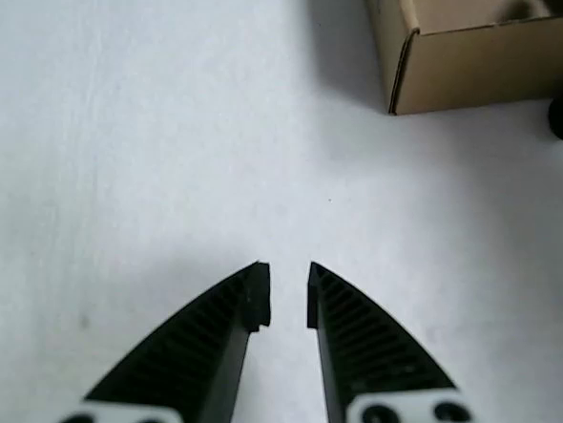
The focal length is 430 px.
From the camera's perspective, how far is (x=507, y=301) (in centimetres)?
15.5

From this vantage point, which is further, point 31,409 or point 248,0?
point 248,0

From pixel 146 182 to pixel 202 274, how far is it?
0.050 metres

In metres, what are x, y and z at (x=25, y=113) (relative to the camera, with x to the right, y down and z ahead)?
(-0.123, -0.047, 0.210)

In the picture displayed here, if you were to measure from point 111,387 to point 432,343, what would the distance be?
0.112 meters

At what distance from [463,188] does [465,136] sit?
0.95 inches

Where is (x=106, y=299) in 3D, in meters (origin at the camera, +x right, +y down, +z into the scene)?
(-0.069, 0.035, 0.172)

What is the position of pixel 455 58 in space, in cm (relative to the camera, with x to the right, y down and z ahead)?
(6.1, -5.4, 15.1)

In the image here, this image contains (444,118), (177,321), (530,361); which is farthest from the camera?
(444,118)

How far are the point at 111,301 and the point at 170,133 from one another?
0.252 feet

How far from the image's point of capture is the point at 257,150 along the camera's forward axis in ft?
0.619

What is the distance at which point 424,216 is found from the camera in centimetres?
17.0

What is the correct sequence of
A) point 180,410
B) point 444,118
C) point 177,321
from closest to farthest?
point 180,410 < point 177,321 < point 444,118

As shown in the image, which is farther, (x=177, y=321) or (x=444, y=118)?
(x=444, y=118)

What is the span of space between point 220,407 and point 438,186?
12.3 centimetres

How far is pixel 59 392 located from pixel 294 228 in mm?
106

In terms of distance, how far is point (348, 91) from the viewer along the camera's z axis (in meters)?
0.194

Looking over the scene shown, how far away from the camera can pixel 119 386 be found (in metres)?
0.084

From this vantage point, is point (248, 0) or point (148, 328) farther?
point (248, 0)

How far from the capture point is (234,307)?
0.113 meters

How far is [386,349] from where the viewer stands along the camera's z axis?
0.308 ft

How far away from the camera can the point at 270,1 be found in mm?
218

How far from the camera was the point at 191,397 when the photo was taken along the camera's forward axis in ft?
0.270
